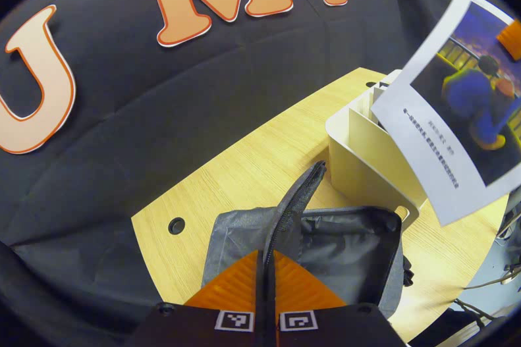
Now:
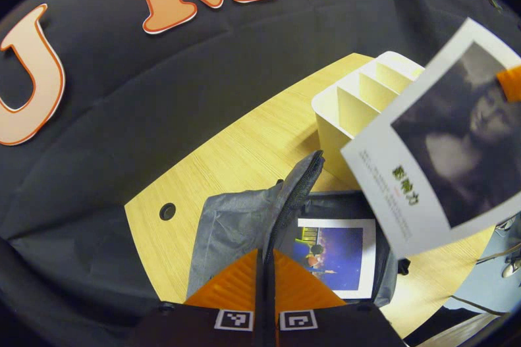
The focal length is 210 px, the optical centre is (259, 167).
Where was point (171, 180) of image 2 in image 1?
[180, 195]
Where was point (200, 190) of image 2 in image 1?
[210, 206]
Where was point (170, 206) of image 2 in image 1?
[180, 220]
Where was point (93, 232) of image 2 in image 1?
[98, 243]
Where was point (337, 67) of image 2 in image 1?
[344, 82]
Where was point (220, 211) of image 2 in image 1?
[232, 228]
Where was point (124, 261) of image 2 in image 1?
[129, 271]
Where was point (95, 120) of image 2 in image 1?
[105, 134]
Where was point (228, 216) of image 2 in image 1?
[240, 232]
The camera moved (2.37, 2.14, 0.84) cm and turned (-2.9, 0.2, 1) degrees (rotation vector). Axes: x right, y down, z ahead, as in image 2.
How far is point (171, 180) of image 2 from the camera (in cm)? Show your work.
Same point in image 1: (180, 195)
Lens distortion: too large to triangulate
Depth ~ 57.2 cm
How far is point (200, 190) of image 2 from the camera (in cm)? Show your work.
Same point in image 1: (210, 206)
Lens distortion: too large to triangulate
Depth ~ 52.7 cm
